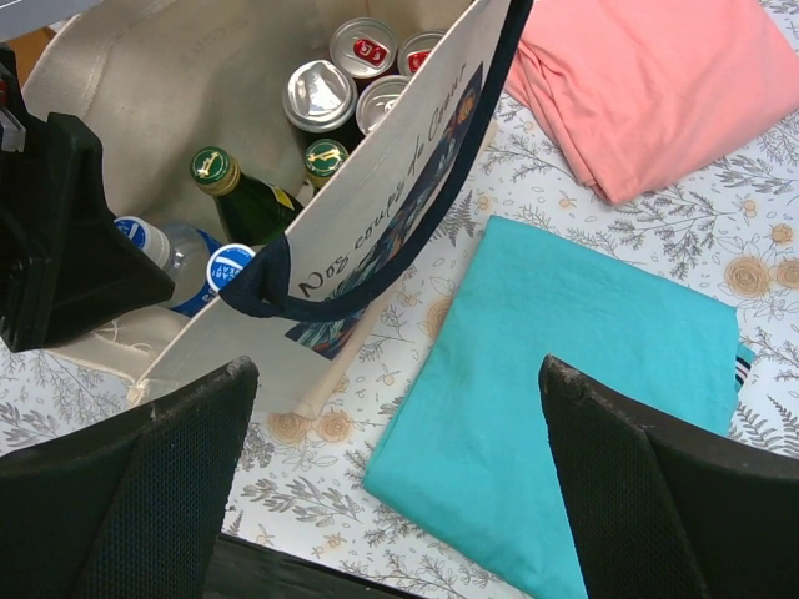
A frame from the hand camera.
* **fingertips to the teal cloth at x=462, y=461 along approach axis (inches):** 3
* **the blue cap at x=229, y=261 depth value (inches):** 10
* **fingertip plane to the blue-capped bottle at x=179, y=248 (inches):** 5
* **sideways move to the blue cap at x=229, y=261 (inches; positive means right):** -4
